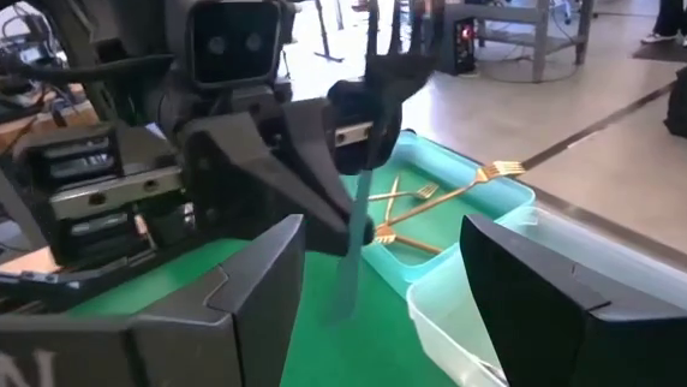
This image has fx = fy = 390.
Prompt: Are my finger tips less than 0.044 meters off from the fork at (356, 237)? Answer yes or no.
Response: yes

